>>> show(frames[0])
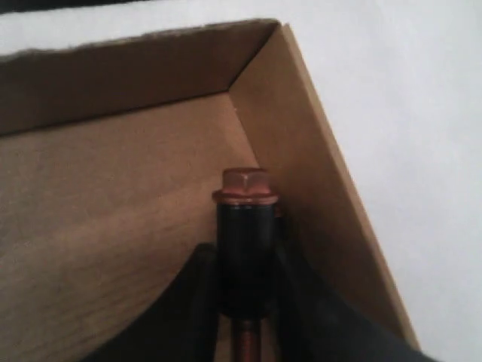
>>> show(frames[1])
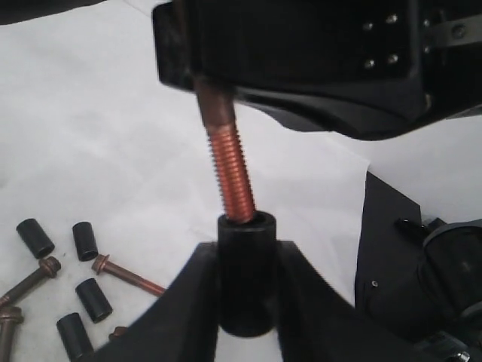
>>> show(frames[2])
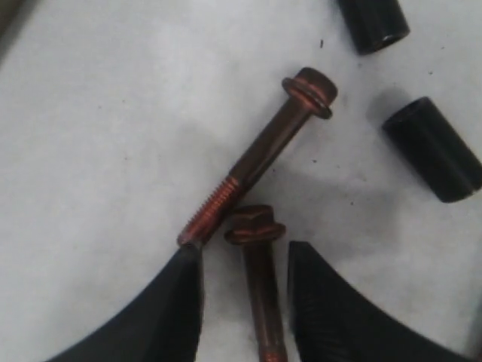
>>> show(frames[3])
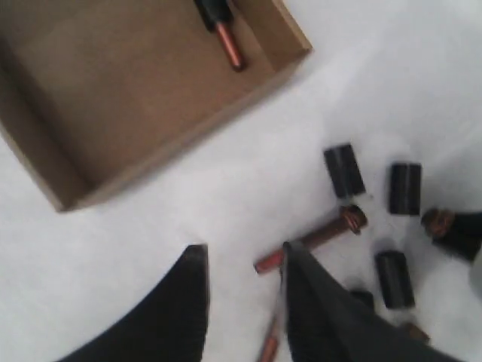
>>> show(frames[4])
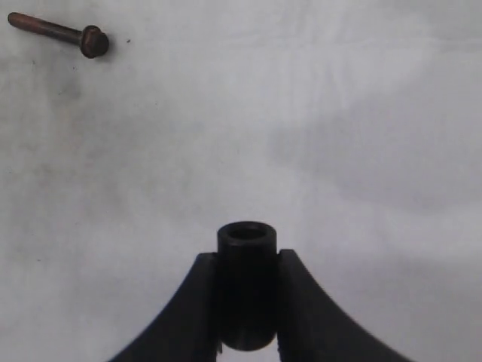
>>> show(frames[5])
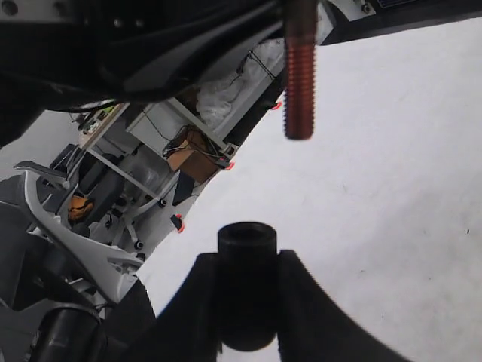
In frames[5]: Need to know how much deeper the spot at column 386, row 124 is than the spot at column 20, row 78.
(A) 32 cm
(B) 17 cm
A
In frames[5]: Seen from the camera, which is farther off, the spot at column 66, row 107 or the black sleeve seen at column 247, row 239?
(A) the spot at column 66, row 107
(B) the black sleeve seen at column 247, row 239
A
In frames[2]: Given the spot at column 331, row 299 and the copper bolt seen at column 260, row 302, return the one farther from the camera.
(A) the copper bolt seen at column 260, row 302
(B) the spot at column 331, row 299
A
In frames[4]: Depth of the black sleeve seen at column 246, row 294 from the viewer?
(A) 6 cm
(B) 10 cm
B
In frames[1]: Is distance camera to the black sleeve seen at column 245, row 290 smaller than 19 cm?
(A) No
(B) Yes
B
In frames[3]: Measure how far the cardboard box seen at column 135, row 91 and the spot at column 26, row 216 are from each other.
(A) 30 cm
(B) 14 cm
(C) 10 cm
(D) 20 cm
C
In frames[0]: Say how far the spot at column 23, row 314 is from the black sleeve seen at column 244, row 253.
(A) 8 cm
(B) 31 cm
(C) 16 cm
A
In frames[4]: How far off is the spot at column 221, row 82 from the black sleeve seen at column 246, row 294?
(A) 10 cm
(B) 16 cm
B
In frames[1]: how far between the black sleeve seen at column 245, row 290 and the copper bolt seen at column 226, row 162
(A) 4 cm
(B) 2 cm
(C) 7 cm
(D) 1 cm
A
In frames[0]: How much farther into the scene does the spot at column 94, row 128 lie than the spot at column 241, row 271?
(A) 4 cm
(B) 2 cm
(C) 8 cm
A
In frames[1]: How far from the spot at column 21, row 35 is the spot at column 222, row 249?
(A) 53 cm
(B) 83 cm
A
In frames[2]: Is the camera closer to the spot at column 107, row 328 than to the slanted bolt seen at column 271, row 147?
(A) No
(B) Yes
B
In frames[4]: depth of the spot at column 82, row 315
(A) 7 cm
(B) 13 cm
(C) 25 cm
C
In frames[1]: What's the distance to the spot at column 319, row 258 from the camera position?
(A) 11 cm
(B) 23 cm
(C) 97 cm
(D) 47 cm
D
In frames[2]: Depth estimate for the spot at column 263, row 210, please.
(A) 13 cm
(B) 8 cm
A
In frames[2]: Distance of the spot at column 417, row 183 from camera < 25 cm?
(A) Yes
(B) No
A
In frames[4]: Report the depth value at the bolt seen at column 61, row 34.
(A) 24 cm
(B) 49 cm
A
